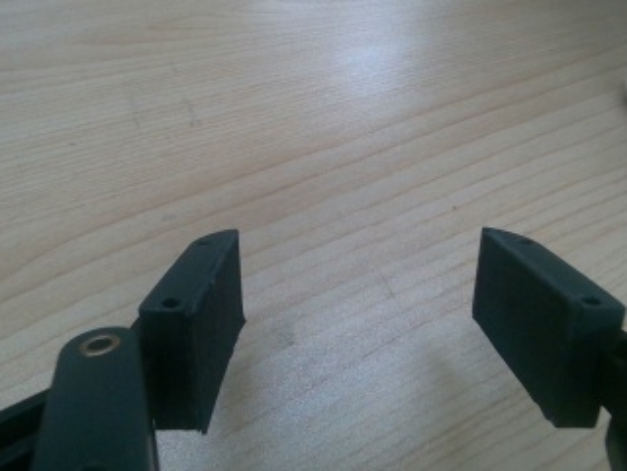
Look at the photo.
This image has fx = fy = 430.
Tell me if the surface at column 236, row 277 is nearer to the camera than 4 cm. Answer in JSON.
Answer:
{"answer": false}
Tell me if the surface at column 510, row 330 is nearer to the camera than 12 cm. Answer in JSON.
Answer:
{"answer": true}
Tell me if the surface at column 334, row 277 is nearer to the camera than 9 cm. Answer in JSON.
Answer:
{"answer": false}
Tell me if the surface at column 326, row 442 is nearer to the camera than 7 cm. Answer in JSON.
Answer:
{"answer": false}
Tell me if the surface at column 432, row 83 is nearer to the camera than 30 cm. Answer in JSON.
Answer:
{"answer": true}
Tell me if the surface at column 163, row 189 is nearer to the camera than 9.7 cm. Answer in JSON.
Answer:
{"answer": false}
